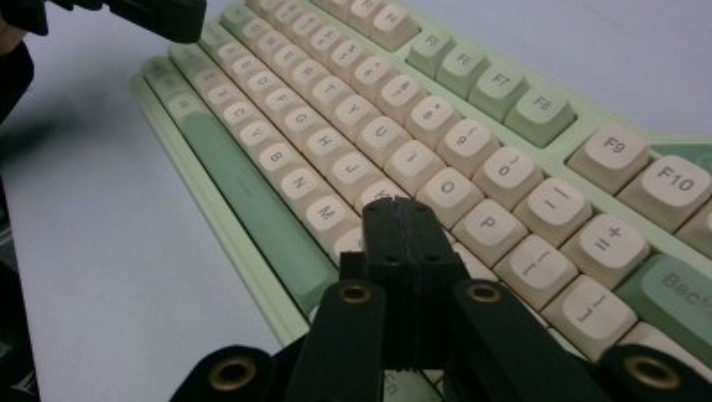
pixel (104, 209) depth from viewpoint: 21.1cm.
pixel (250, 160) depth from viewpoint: 17.4cm.
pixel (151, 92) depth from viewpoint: 22.0cm.
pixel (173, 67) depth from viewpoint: 22.4cm.
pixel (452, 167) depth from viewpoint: 14.5cm.
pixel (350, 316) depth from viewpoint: 6.3cm.
